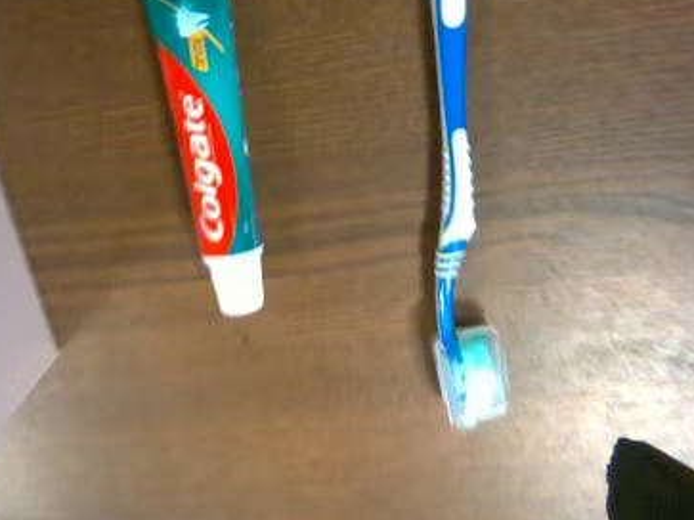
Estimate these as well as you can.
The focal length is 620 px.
If this image were displayed normally, would the blue-and-white plastic toothbrush at <467, 350> show up on the right or left half? Format: JSON
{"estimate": "right"}
Which way would a fan aimed from the blue-and-white plastic toothbrush at <467, 350> at the teal-and-red toothpaste tube at <213, 96> push the air, left or right as seen by the camera? Format: JSON
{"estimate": "left"}
Moving your eyes upward from the bottom of the picture, which do you hit first: the blue-and-white plastic toothbrush at <467, 350> or the teal-and-red toothpaste tube at <213, 96>? Format: JSON
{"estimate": "the blue-and-white plastic toothbrush"}
